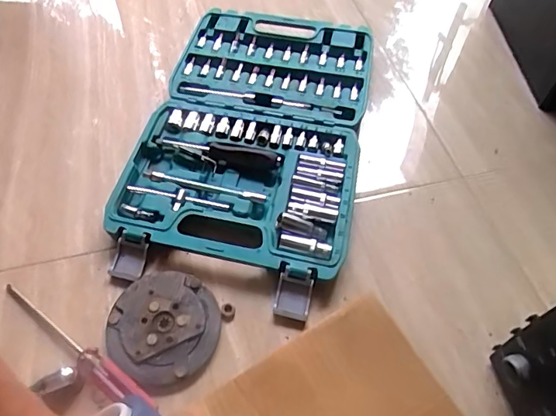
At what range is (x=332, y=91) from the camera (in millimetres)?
592

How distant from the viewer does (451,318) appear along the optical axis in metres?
0.468

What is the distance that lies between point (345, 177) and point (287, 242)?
4.04 inches

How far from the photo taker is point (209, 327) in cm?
43.4

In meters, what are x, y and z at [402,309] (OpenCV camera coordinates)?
(0.120, 0.097, 0.474)

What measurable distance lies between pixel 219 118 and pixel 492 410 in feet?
1.286

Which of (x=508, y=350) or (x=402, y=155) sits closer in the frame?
(x=508, y=350)

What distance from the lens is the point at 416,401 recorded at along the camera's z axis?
36.6 cm

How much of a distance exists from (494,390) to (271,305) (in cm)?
20.3

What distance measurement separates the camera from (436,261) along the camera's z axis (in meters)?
0.499

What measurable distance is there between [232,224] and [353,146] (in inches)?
6.59

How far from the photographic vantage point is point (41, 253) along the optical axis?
47.7 cm

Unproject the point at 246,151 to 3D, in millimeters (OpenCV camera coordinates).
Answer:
(-36, -65, 526)

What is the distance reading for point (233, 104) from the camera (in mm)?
558

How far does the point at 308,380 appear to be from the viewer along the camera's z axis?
1.286ft

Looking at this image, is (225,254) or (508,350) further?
(225,254)

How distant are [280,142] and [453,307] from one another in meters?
0.244

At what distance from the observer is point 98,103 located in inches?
23.15

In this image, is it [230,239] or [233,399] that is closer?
[233,399]

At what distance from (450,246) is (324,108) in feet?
0.692

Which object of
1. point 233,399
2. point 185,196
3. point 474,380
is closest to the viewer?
point 233,399

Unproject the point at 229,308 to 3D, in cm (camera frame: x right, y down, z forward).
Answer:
(-4.6, 9.4, 45.1)

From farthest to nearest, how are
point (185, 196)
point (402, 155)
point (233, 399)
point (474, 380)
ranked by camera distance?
point (402, 155) > point (185, 196) > point (474, 380) > point (233, 399)
